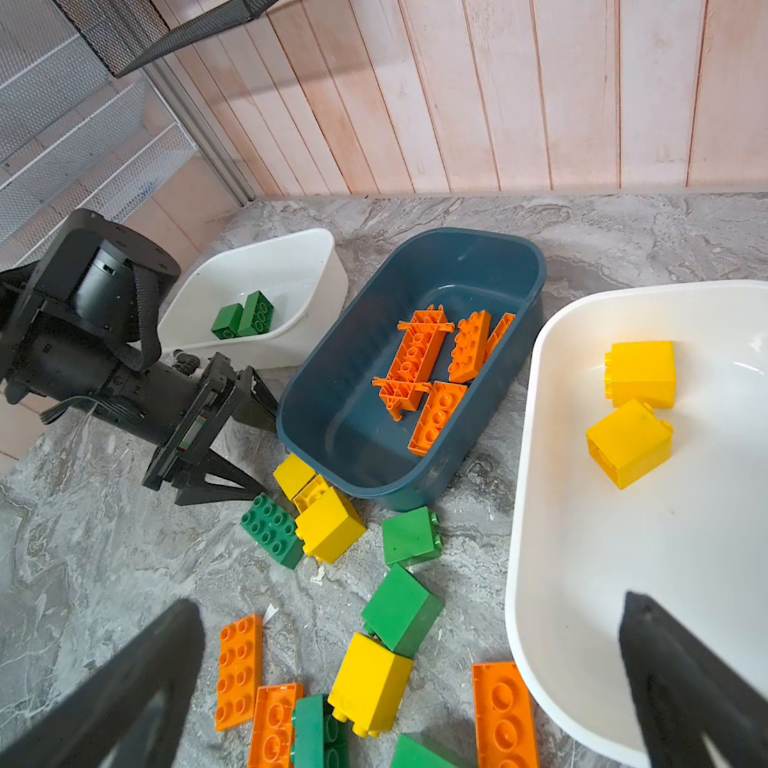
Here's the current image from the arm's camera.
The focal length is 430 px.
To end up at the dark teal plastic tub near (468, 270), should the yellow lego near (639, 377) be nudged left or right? left
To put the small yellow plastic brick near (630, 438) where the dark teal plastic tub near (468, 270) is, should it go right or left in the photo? left
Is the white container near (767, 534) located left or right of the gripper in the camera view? right
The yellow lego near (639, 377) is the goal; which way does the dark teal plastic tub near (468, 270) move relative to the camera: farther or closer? closer
